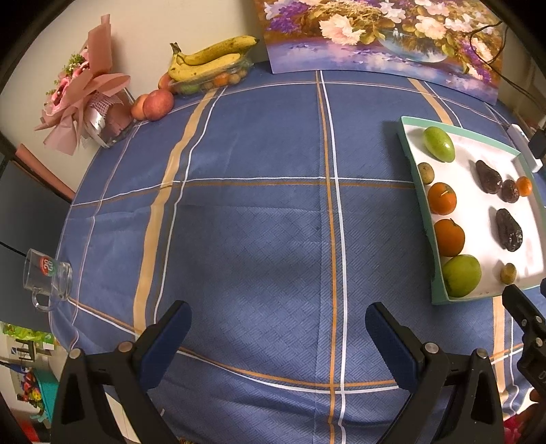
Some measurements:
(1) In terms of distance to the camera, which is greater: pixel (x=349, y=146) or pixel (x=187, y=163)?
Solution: pixel (x=187, y=163)
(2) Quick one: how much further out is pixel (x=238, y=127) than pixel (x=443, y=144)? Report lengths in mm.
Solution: 107 millimetres
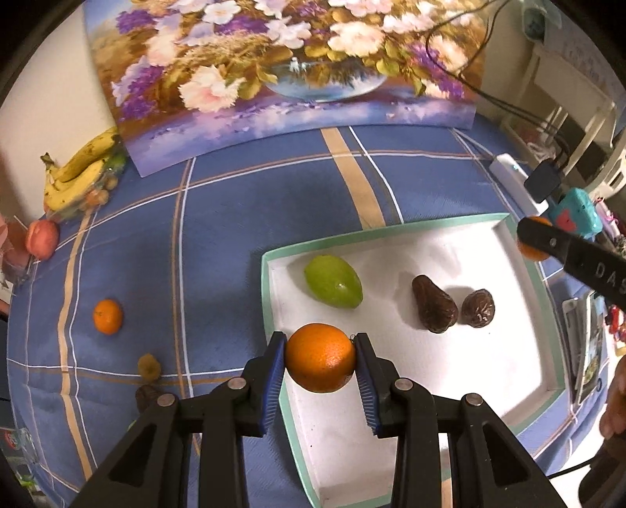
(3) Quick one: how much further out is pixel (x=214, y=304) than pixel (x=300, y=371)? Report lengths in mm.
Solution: 111 millimetres
